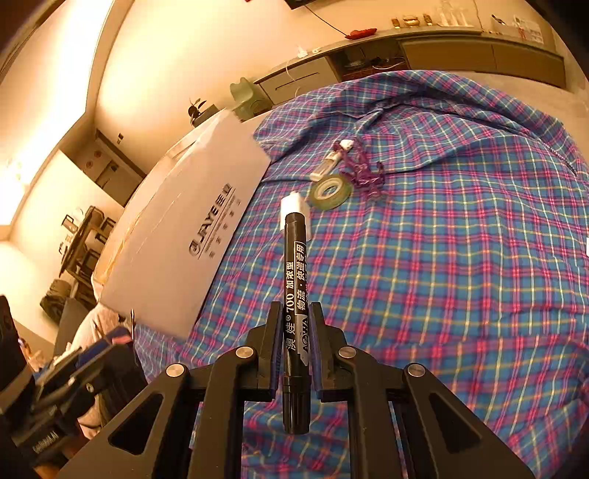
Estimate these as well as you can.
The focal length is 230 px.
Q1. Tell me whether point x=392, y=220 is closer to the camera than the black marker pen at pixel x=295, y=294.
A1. no

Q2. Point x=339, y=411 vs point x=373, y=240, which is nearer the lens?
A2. point x=339, y=411

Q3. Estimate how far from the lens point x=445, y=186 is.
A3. around 175 millimeters

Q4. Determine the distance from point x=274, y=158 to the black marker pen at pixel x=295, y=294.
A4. around 296 millimeters

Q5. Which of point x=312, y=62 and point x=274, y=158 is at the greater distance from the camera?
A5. point x=312, y=62

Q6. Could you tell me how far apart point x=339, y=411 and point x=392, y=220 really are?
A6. around 160 millimeters

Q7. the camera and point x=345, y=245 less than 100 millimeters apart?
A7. no

